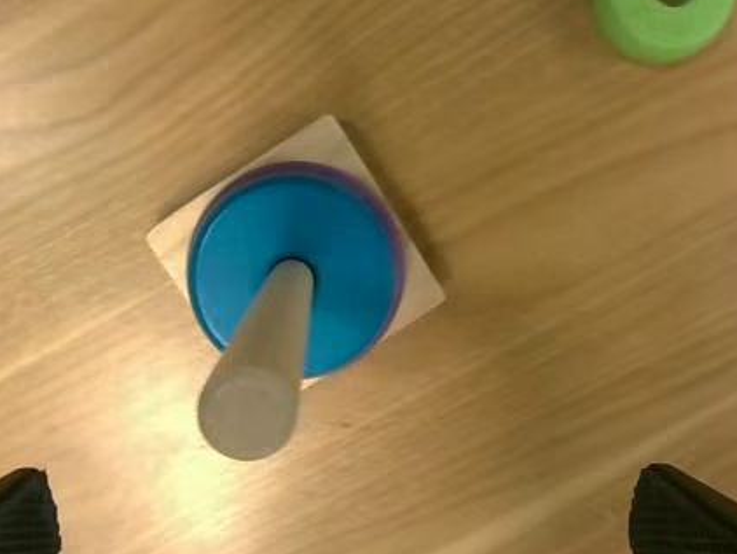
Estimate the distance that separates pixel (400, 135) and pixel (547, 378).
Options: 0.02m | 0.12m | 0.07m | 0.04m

0.12m

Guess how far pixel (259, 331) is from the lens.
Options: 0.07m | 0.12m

0.12m

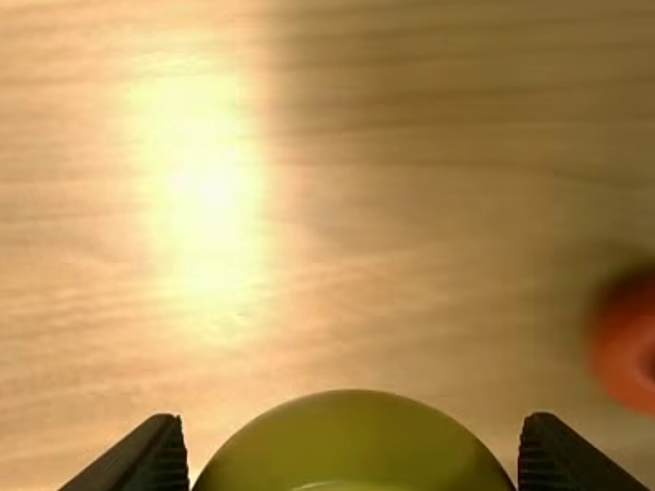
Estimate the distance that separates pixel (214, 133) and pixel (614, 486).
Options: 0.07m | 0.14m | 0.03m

0.14m

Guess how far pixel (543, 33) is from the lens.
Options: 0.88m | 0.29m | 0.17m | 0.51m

0.17m

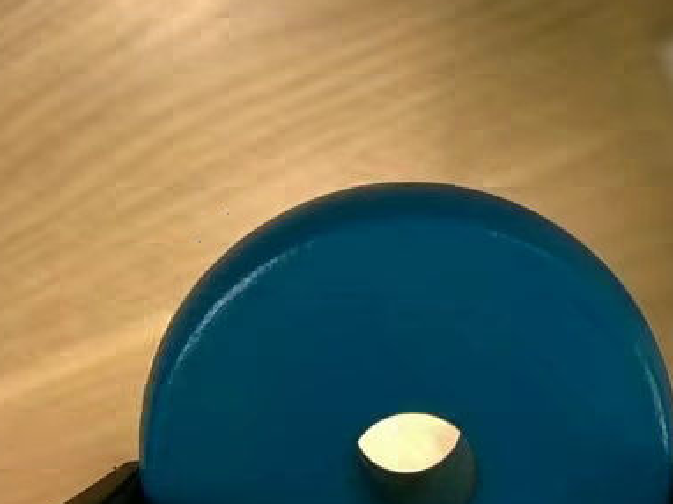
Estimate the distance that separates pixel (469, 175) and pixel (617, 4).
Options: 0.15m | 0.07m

0.07m

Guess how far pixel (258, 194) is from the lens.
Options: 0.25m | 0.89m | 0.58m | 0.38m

0.25m

